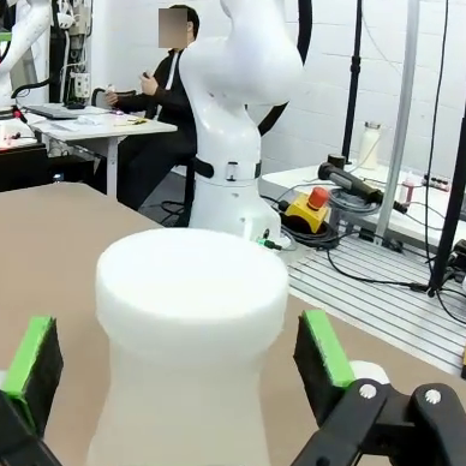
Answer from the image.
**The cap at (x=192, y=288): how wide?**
It measures about 45 mm.

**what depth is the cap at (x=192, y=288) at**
It's 100 mm away.

